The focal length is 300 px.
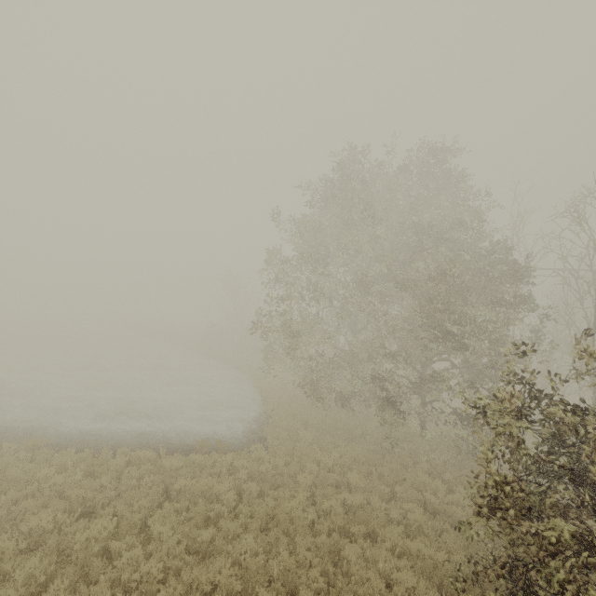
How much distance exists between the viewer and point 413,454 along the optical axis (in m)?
14.3

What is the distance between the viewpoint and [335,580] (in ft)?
21.6

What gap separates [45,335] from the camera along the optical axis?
114 ft

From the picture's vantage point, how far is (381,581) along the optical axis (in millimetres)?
6707

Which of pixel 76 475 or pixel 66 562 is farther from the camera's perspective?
pixel 76 475

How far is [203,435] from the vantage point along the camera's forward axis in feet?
44.4

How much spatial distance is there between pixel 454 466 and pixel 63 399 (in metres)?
19.8

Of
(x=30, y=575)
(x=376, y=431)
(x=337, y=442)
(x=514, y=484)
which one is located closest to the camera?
(x=514, y=484)

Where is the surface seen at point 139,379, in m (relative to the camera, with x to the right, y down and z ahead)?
(-11.95, 6.13, 22.42)

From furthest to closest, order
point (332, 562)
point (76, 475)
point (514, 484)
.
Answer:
point (76, 475), point (332, 562), point (514, 484)

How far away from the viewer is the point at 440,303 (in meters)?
12.8

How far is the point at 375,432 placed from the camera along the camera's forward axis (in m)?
15.4

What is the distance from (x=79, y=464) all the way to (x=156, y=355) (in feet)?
85.1

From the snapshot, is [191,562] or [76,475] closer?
[191,562]

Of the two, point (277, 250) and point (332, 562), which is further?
point (277, 250)

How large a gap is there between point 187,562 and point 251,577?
1.57m

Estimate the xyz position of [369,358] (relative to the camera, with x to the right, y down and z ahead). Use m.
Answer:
(4.22, 3.56, 17.67)

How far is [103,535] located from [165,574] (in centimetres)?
160

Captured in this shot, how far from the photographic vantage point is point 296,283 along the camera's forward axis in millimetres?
17953

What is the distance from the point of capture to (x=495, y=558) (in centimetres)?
574

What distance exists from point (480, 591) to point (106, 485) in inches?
398

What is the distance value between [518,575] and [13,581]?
30.5 ft

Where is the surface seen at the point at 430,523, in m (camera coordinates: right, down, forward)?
(3.70, 6.29, 8.30)
